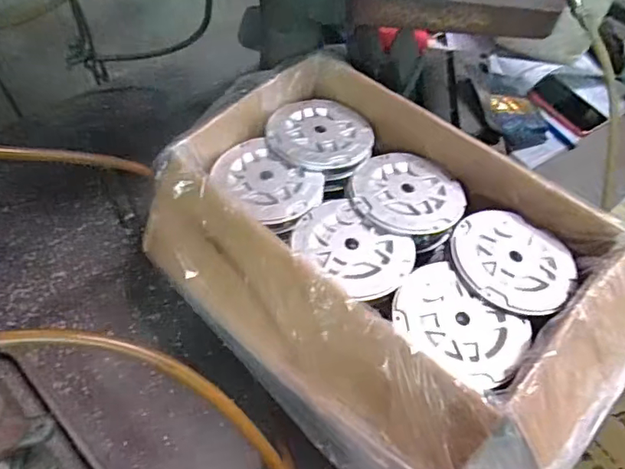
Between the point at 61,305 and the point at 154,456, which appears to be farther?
the point at 61,305

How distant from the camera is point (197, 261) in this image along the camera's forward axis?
1.887 ft

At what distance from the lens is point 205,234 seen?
568 mm

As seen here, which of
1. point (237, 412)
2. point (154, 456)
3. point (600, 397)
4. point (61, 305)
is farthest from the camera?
point (61, 305)

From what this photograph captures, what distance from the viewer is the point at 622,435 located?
3.395ft

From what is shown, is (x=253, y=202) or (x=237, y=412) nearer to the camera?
(x=237, y=412)

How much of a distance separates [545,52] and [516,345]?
0.742 metres

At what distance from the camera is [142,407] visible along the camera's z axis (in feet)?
2.092

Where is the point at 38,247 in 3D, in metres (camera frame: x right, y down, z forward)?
(-0.406, 0.019, 0.766)

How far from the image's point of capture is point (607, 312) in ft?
1.685

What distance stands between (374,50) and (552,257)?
441mm

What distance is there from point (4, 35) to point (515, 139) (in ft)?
3.116

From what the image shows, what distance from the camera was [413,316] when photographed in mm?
526

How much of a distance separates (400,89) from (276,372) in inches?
19.47

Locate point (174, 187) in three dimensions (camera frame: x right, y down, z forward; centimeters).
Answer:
(-15.1, -5.1, 56.4)

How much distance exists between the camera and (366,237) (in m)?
0.589

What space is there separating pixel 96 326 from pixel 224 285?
0.250 metres

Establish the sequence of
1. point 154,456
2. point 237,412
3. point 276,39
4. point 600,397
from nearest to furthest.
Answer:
point 237,412
point 600,397
point 154,456
point 276,39

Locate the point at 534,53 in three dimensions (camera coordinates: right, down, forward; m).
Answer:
(0.444, -0.363, 1.035)

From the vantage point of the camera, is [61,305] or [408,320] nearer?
[408,320]

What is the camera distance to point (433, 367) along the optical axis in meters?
0.450

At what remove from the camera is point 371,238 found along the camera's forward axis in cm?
58.8

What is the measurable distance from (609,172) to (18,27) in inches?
41.48
